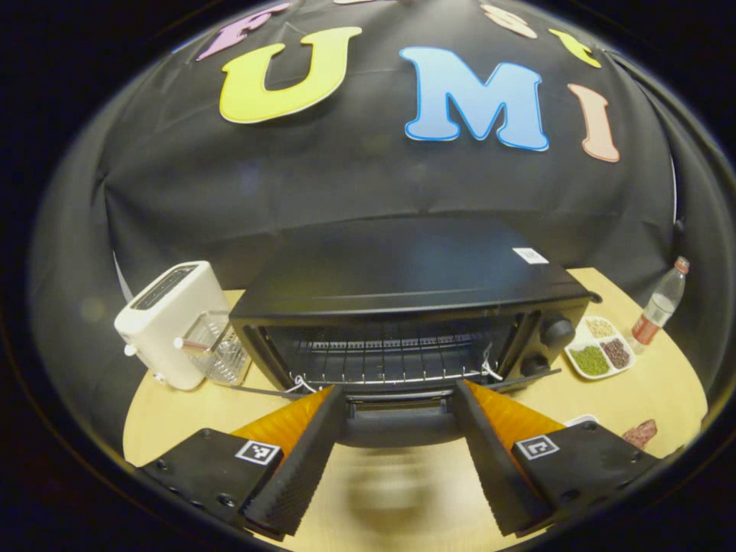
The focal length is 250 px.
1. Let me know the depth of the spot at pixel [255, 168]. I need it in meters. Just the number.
0.443
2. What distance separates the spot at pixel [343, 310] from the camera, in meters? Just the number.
0.186
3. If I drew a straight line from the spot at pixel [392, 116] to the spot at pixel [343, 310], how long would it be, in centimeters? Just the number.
44.9
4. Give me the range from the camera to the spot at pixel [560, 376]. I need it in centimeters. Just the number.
26.1
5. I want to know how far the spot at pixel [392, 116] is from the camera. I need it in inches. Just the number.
15.5
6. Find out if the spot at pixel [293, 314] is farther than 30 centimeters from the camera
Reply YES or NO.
NO
